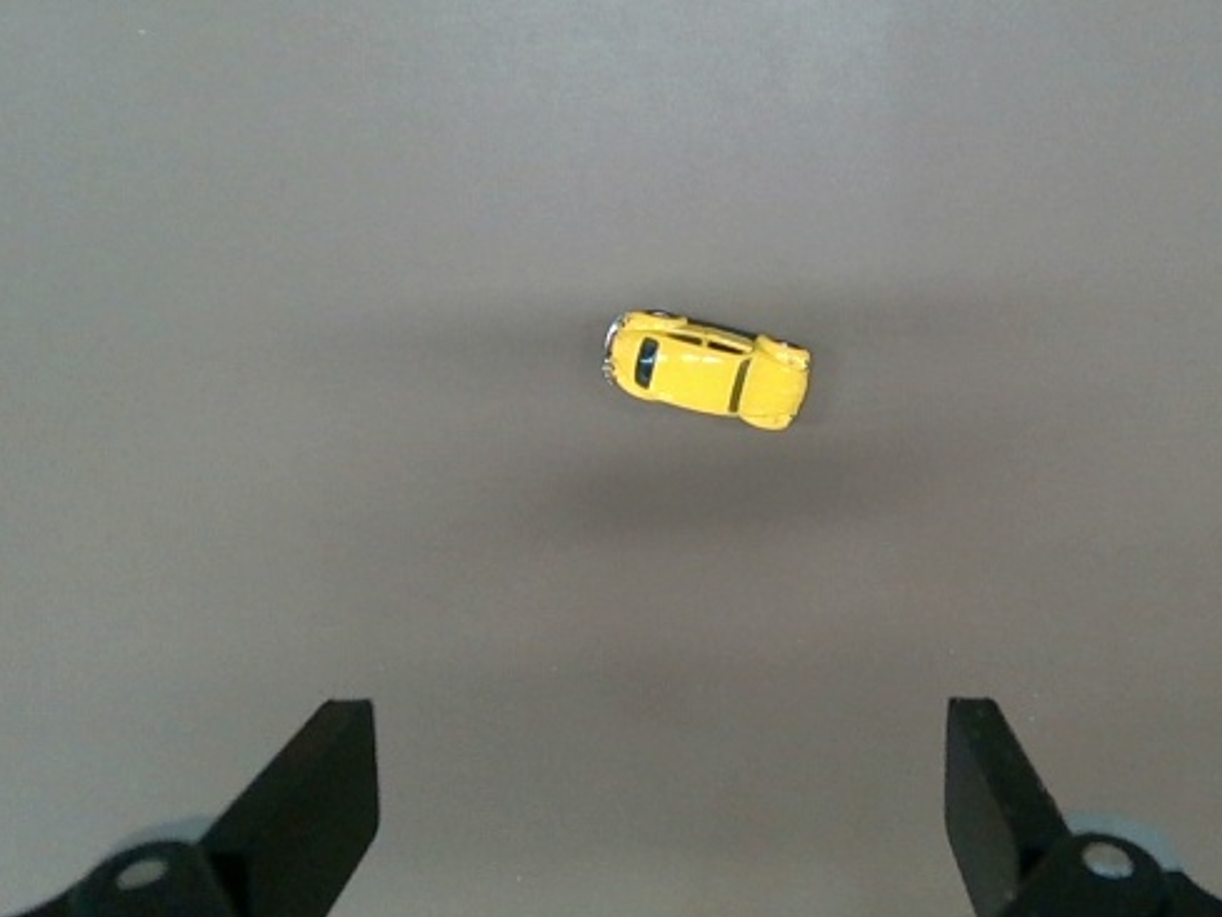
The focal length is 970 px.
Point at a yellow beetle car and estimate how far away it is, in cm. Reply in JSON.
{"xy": [693, 366], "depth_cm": 49.8}
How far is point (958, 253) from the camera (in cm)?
51.9
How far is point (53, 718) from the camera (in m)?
0.576
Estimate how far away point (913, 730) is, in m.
0.583
